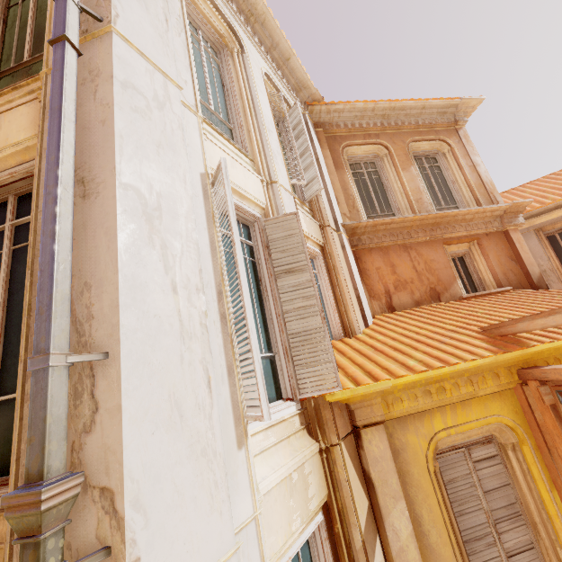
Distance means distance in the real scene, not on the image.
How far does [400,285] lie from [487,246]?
10.3 feet

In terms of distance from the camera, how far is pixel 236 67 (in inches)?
212

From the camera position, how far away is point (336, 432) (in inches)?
141

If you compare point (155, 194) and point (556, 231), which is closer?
point (155, 194)

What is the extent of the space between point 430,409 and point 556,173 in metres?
13.6

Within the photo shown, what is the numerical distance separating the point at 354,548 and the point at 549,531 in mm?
3222

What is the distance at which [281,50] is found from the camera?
22.7 feet

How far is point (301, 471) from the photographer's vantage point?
3.00 metres

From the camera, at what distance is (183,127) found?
9.10 feet

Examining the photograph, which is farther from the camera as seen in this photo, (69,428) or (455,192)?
(455,192)

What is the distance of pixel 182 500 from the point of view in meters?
1.58

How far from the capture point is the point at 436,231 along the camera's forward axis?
8081mm

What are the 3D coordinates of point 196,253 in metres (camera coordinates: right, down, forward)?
(-0.69, -0.23, 2.33)

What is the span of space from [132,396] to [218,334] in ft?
3.02

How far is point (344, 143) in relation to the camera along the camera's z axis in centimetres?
877

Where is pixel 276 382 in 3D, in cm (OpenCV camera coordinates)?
(-6, 128, 365)

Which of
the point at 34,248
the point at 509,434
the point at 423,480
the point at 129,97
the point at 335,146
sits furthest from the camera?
the point at 335,146

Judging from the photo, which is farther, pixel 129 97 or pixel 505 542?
pixel 505 542

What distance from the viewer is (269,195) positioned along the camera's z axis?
4.59 metres

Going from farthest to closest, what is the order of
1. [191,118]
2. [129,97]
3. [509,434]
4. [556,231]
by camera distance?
1. [556,231]
2. [509,434]
3. [191,118]
4. [129,97]

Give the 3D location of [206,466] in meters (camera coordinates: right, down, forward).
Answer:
(-0.46, 1.14, 1.77)

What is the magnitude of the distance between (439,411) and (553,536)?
2.21 m

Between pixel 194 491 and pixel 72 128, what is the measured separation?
241 cm
